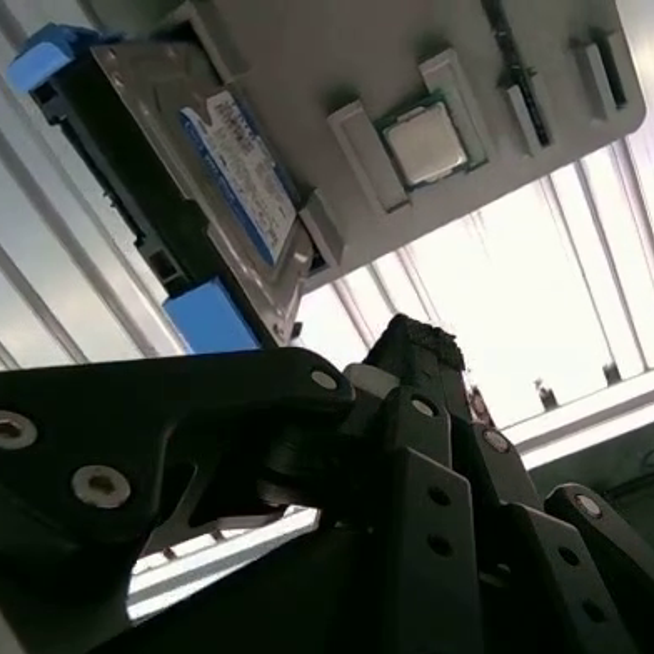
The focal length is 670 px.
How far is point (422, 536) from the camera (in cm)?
8.4
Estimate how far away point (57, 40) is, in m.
0.167
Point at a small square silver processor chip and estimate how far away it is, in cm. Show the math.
Pixel: (422, 140)
Edge pixels: (410, 111), (439, 179)
Size in pixels = √((439 − 410)² + (179 − 111)²) = 74 px
True size ≈ 3.4 cm
Depth = focal length × true size ÷ size in pixels = 670 × 3.4 ÷ 74 = 30.8 cm
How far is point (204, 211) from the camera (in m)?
0.198
